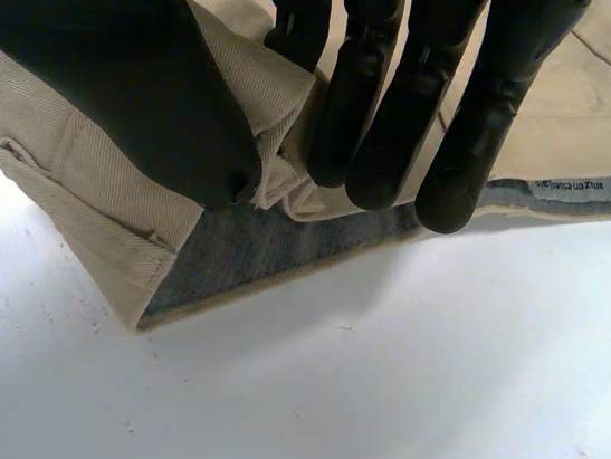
The distance from the camera to the point at <449, 308> exceeds that to the point at <46, 391> by 5.4 cm.
A string stretched from the point at <267, 251> to the point at <50, 448> would measure 8.5 cm.
Comparing the point at <66, 449> with the point at <420, 265>, the nearer to the camera is the point at <66, 449>.
The point at <298, 446> has a depth from the camera of 14.0 cm.
Measured in 3D, the distance from the point at <449, 308> to the point at <66, 449> is 13.8 cm.
Measured from the camera, the point at <50, 448> is 12.0 cm away.
Relative to the camera, the point at <267, 251> sits at a depth of 15.8 cm.
From the point at <46, 391> to the point at <298, 446> it is 7.6 cm.
